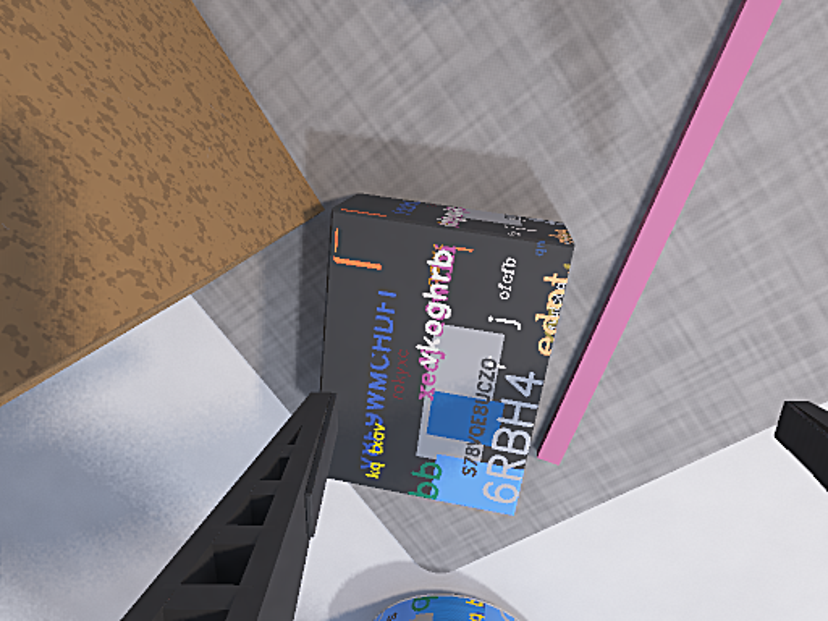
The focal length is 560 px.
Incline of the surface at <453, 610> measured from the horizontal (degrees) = 90
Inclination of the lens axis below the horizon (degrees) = 68
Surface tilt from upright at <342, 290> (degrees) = 90
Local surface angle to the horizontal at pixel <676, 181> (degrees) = 0
